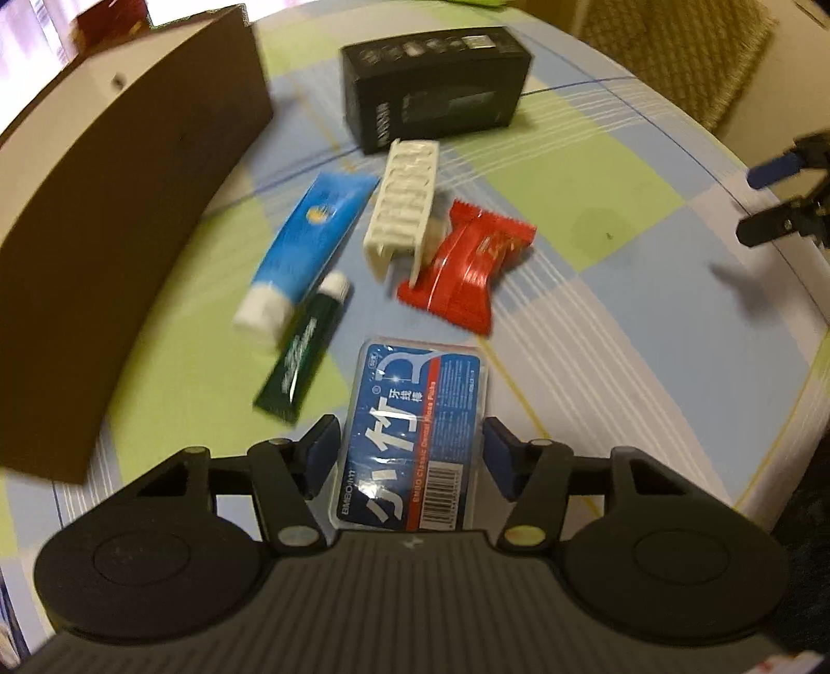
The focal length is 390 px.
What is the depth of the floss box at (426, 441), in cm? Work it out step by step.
Actual size ≈ 5.0 cm
Endpoints: (344, 429), (478, 449)
Size in pixels = √((478 - 344)² + (449 - 429)²) = 135 px
Depth = focal length × actual size / size in pixels = 390 × 5.0 / 135 = 14.4 cm
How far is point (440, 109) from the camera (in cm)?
24.2
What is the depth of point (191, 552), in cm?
4.9
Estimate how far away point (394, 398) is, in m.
0.14
